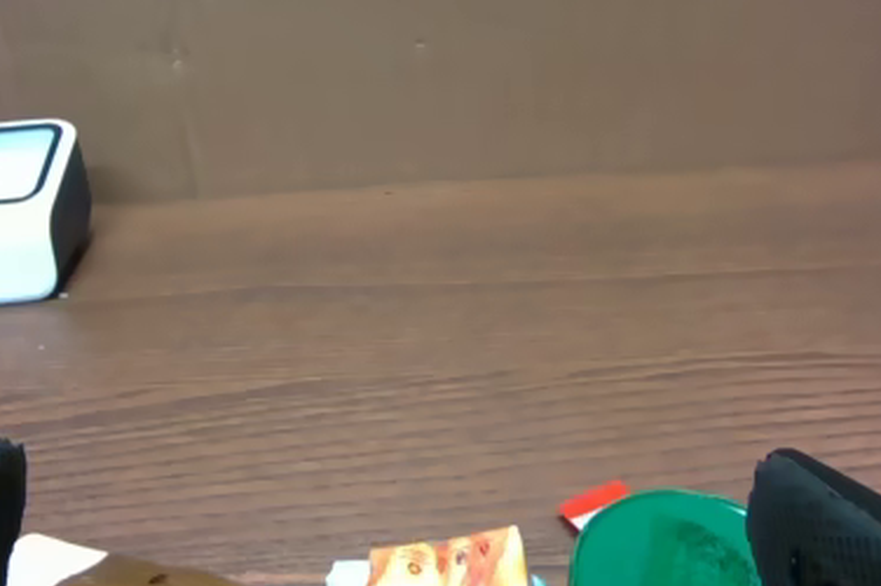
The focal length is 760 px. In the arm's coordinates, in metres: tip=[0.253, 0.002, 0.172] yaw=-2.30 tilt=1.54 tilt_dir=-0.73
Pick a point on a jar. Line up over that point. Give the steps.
Jar: pixel (661, 561)
Where the gripper would land: below the image
Error right in the image ≈ 0.064 m
Error up in the image ≈ 0.067 m
Image right, in the arm's axes = (cos(yaw), sin(yaw)) = (cos(-2.30), sin(-2.30)) = (-0.666, -0.746)
Image up, in the arm's axes = (-sin(yaw), cos(yaw)) = (0.746, -0.666)
Move = error right * image right + error up * image up = 0.064 * (-0.666, -0.746) + 0.067 * (0.746, -0.666) = (0.007, -0.092) m
New position = tip + move = (0.253, 0.002) + (0.007, -0.092) = (0.260, -0.090) m
Distance to move = sqrt(0.007^2 + (-0.092)^2) = 0.092 m
Lined up to begin with (within 0.02 m)? 0.092 >= 0.02, so no
